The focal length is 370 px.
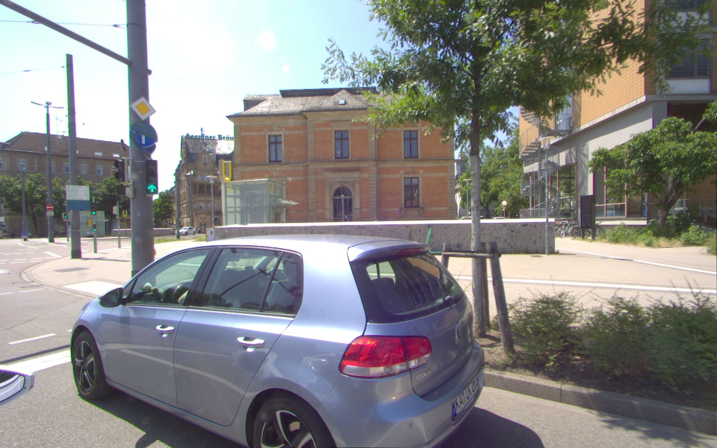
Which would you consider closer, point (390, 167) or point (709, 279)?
point (709, 279)

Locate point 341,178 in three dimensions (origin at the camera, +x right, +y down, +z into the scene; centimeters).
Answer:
(-158, -447, 3233)

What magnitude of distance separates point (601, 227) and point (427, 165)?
1403cm

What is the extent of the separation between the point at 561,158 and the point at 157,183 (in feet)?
101

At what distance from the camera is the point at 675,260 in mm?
12154

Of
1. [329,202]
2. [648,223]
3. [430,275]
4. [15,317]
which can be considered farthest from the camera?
[329,202]

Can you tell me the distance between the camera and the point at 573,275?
9075mm

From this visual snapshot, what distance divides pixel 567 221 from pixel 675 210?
8.76 meters

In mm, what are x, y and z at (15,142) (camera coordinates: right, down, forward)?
(-64635, -16005, 68964)

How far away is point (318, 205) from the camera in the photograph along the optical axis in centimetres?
3261

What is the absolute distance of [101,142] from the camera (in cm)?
7996

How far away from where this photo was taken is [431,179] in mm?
32722

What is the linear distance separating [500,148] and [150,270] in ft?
14.2

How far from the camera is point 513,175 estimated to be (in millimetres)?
63506

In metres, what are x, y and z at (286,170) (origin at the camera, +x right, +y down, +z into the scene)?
(-6.64, -5.33, 33.45)

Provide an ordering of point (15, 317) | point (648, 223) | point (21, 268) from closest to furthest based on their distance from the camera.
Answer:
point (15, 317) < point (21, 268) < point (648, 223)

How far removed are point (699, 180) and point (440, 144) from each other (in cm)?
2020

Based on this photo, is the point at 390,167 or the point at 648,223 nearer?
the point at 648,223

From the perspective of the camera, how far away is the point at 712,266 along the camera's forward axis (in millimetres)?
10639

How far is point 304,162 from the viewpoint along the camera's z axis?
3332cm

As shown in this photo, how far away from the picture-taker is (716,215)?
17.7m

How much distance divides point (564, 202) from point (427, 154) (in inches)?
481

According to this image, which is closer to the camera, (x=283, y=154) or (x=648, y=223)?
(x=648, y=223)
